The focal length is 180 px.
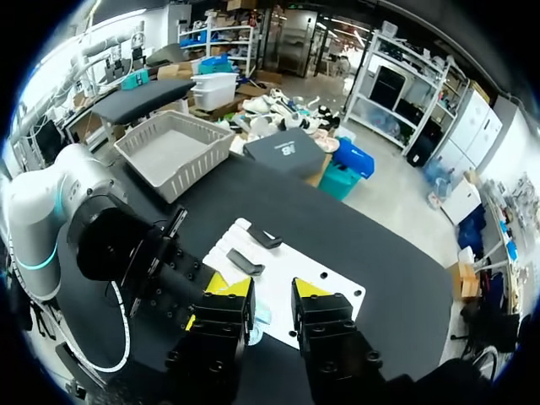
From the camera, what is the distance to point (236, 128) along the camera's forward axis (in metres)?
1.006

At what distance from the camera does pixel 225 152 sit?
0.451 meters

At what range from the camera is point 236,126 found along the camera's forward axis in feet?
3.331

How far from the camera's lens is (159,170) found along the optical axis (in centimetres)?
42.1

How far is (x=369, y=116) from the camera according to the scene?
7.775 ft

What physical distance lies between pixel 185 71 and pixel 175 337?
2404 mm

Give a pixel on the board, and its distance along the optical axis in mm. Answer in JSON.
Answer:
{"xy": [291, 270], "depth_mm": 308}

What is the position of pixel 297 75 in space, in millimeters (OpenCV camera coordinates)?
(664, -3831, 3897)

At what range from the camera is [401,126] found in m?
2.115

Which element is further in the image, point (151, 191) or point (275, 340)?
point (151, 191)

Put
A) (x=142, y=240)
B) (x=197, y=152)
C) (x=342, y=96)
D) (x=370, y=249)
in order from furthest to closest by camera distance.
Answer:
(x=342, y=96) > (x=197, y=152) > (x=370, y=249) > (x=142, y=240)

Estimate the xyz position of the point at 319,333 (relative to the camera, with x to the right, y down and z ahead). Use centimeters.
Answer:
(2.0, 5.3, 6.3)

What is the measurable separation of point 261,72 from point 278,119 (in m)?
2.192

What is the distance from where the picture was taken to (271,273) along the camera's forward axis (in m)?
0.300

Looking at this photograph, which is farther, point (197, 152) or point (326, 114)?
point (326, 114)

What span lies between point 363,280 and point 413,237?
5.274 ft

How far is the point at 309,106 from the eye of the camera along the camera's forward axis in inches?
105.46

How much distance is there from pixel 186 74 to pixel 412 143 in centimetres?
334.4
